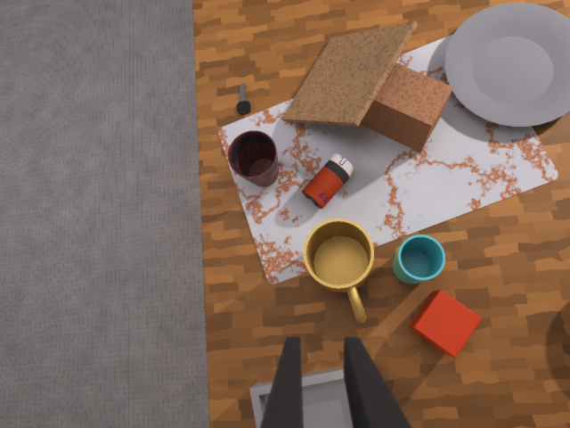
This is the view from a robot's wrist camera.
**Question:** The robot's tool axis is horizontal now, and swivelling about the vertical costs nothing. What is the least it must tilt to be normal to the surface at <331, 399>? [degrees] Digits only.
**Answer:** 90

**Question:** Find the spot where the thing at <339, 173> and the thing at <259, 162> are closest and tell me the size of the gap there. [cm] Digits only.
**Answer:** 3.7

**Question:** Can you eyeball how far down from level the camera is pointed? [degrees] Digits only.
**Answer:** 74

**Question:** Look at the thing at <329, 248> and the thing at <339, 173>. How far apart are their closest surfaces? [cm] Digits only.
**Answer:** 3.1

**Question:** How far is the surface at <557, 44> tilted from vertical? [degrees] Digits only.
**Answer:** 64

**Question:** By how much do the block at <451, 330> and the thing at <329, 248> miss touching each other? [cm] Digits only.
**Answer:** 4.8

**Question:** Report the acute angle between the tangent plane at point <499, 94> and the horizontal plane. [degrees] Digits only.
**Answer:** 0

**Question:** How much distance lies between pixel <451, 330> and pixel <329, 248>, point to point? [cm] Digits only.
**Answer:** 15.8

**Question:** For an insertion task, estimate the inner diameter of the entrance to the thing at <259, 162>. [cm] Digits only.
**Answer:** 5.4

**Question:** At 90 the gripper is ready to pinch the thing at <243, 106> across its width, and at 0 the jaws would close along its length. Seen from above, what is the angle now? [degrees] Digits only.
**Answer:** 87

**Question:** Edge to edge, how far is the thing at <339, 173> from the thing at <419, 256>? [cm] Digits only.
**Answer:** 9.8

